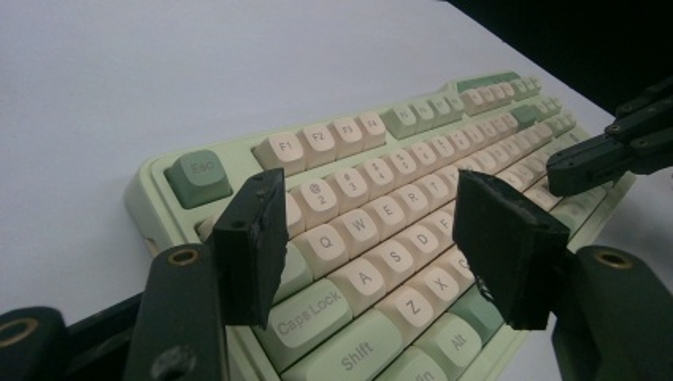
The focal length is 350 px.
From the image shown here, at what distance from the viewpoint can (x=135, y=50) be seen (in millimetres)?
221

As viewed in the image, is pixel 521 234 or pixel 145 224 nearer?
pixel 521 234

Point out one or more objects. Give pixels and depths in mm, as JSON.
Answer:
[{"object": "Shift key", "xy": [354, 353], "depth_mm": 109}, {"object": "green Esc key", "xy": [197, 177], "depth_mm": 124}]

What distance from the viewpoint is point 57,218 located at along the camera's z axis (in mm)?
136

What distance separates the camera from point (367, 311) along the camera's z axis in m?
0.123

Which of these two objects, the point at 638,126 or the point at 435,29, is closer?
the point at 638,126

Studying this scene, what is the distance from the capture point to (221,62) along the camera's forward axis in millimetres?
244

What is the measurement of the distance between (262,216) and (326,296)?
0.057 m

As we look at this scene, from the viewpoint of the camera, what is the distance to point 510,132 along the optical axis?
0.832 feet

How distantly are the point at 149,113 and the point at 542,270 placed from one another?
0.198 m

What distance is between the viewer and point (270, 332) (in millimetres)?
105

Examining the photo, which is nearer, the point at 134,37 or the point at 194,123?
the point at 194,123

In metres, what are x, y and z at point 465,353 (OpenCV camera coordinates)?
(0.047, 0.059, 0.124)

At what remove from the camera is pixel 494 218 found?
7.2 centimetres

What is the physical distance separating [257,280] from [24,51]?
217 mm

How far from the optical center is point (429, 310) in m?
0.128

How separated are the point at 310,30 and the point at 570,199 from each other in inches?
10.24

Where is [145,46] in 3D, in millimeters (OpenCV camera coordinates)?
(-127, -96, 227)
